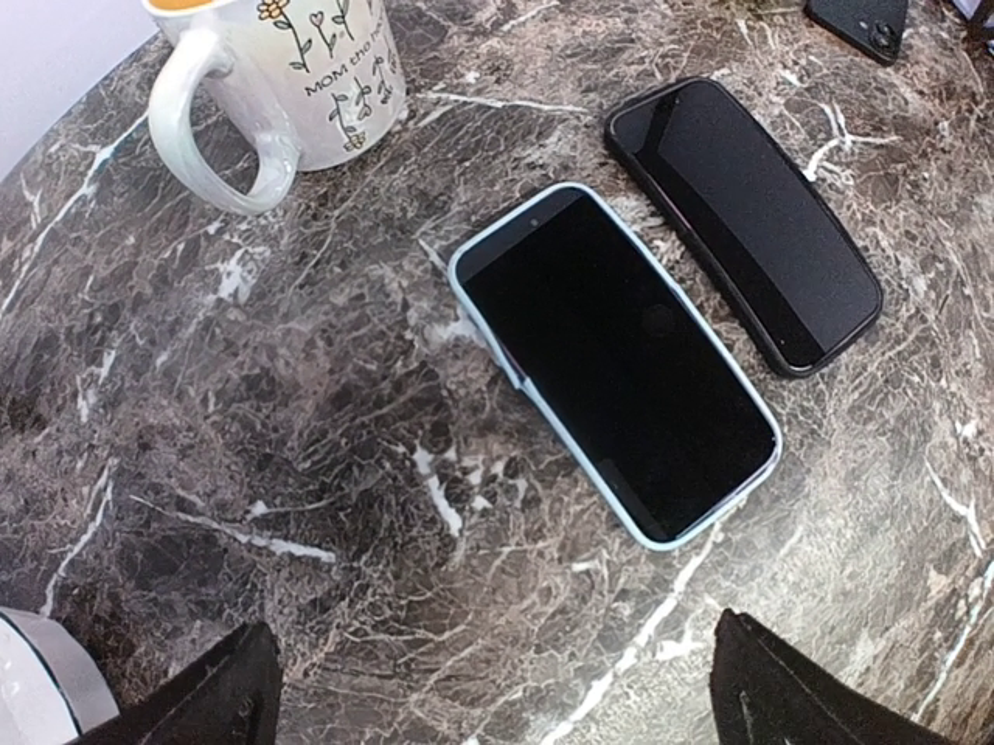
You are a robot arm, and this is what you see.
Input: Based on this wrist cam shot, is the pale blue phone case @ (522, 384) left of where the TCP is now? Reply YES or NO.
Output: NO
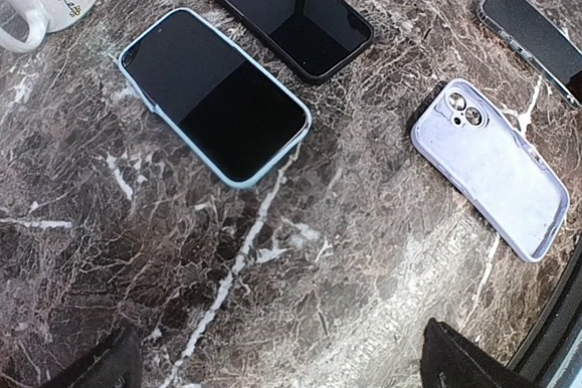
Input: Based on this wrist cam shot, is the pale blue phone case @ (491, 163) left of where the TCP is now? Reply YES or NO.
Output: NO
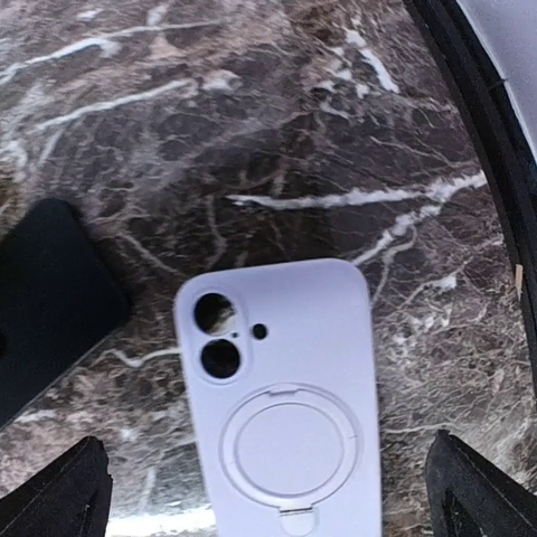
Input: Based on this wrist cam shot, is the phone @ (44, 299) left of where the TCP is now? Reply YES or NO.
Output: YES
